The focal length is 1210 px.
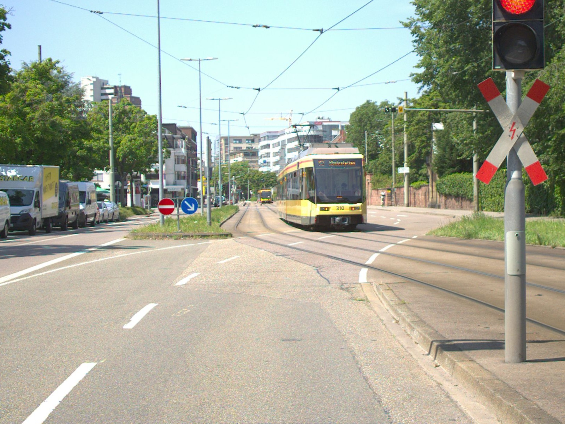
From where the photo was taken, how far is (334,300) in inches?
651

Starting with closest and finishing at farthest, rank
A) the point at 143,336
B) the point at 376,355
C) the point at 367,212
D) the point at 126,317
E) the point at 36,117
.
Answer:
the point at 376,355
the point at 143,336
the point at 126,317
the point at 367,212
the point at 36,117

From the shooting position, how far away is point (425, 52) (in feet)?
187

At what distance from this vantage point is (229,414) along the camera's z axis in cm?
827

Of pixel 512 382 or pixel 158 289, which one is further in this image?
pixel 158 289

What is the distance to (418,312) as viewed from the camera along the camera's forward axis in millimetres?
13946

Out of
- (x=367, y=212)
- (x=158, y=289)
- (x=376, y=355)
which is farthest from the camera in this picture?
(x=367, y=212)

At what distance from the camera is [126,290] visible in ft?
61.1

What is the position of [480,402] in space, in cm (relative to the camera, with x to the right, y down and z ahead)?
(141, 135, 863)

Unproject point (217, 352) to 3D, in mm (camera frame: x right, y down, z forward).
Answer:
(-609, 1315, 11386)

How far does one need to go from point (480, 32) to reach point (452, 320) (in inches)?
1752

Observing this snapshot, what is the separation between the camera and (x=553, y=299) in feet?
51.0

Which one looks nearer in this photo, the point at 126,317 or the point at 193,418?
the point at 193,418

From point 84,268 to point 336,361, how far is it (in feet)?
46.8

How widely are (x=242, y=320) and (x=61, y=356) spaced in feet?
10.9

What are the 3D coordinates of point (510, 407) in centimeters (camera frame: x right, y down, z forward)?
(147, 126, 784)

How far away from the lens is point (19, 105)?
58.5 m

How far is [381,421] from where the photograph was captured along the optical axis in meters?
7.98

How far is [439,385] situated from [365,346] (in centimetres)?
241

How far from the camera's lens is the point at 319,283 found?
1919cm

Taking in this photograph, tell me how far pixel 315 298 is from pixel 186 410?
857cm

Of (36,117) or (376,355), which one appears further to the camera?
(36,117)

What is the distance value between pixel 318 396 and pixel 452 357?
184 centimetres
